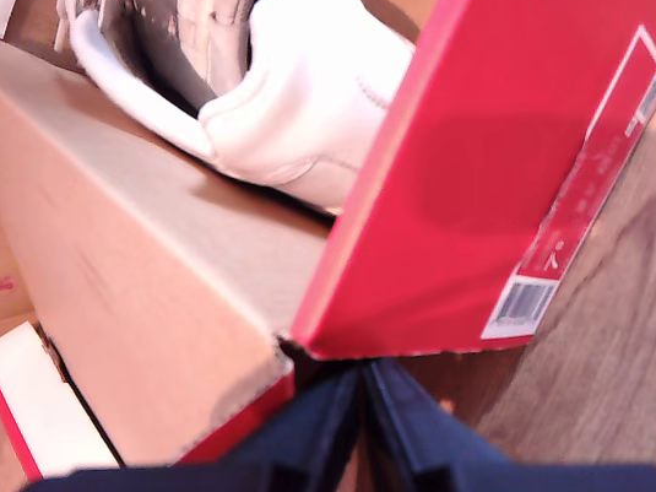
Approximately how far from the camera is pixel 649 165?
0.17 m

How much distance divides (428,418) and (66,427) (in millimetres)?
291

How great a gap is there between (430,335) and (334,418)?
0.132 feet

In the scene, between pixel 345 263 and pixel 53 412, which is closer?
pixel 345 263

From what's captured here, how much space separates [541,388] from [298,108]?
11.7 cm

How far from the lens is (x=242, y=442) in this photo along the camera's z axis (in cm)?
8.7

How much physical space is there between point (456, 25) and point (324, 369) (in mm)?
68

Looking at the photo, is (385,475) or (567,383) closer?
(385,475)

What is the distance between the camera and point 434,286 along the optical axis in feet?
0.39

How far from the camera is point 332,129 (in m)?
0.16

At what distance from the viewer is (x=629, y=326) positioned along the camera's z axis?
0.16 meters

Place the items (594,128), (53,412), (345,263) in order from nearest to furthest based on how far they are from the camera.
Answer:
1. (345,263)
2. (594,128)
3. (53,412)

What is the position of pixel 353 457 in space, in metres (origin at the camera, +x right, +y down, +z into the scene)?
(0.005, 0.043, 0.114)

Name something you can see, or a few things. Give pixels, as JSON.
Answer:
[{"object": "label", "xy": [578, 201]}]

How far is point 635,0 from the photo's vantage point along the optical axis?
0.12 meters

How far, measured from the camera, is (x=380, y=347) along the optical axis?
0.373 feet

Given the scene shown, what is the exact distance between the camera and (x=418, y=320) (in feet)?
0.39

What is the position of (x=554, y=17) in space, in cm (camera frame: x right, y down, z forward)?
(4.3, -4.3, 10.3)
